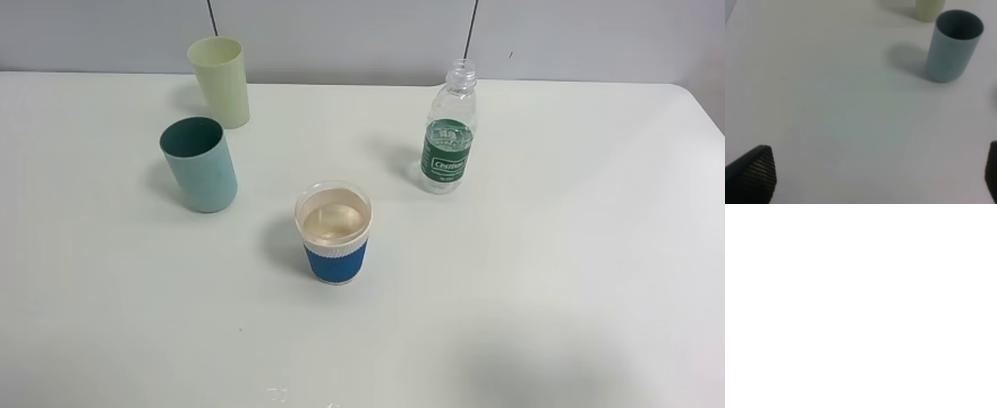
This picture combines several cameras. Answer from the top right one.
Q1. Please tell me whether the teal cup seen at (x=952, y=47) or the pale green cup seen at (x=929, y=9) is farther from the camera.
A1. It's the pale green cup.

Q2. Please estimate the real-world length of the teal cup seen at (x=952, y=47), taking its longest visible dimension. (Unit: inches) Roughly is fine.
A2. I'd put the teal cup seen at (x=952, y=47) at 5 in.

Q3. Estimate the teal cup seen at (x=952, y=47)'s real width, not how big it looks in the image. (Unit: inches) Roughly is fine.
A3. I'd put it at 3 in.

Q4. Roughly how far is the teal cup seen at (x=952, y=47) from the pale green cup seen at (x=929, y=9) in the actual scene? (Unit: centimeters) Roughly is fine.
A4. The distance is about 17 cm.

